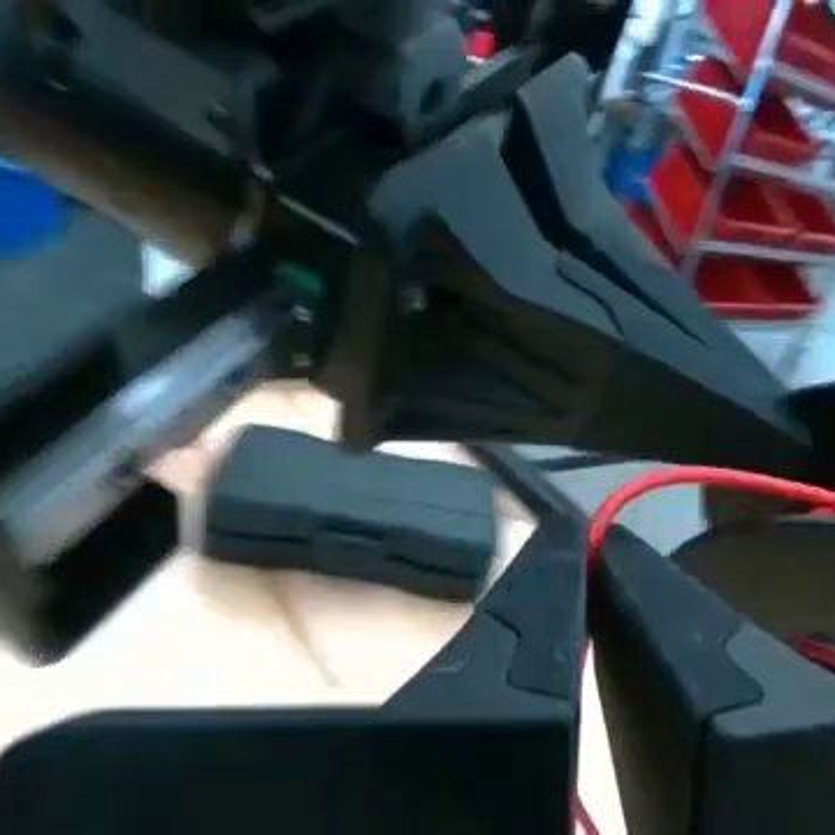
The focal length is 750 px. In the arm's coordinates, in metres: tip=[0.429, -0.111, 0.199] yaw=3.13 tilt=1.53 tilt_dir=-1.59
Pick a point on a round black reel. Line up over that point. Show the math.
Round black reel: pixel (819, 576)
Spot straight below the gripper: below the picture
Gap right in the picture ≈ 0.033 m
Gap up in the picture ≈ -0.003 m
Picture right, in the arm's axes = (cos(yaw), sin(yaw)) = (cos(3.13), sin(3.13)) = (-1.000, 0.012)
Picture up, in the arm's axes = (-sin(yaw), cos(yaw)) = (-0.012, -1.000)
Move = gap right * picture right + gap up * picture up = 0.033 * (-1.000, 0.012) + (-0.003) * (-0.012, -1.000) = (-0.033, 0.003) m
Goal = tip + move = (0.429, -0.111) + (-0.033, 0.003) = (0.396, -0.108) m
Distance to move = sqrt((-0.033)^2 + 0.003^2) = 0.033 m
Lined up before moving (within 0.02 m)? 0.033 >= 0.02, so no
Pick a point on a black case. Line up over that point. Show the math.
Black case: pixel (376, 518)
Spot straight below the gripper: below the picture
Gap right in the picture ≈ -0.051 m
Gap up in the picture ≈ 0.243 m
Picture right, in the arm's axes = (cos(yaw), sin(yaw)) = (cos(3.13), sin(3.13)) = (-1.000, 0.012)
Picture up, in the arm's axes = (-sin(yaw), cos(yaw)) = (-0.012, -1.000)
Move = gap right * picture right + gap up * picture up = -0.051 * (-1.000, 0.012) + 0.243 * (-0.012, -1.000) = (0.048, -0.244) m
Goal = tip + move = (0.429, -0.111) + (0.048, -0.244) = (0.477, -0.355) m
Distance to move = sqrt(0.048^2 + (-0.244)^2) = 0.249 m
Lined up before moving (within 0.02 m)? 0.249 >= 0.02, so no
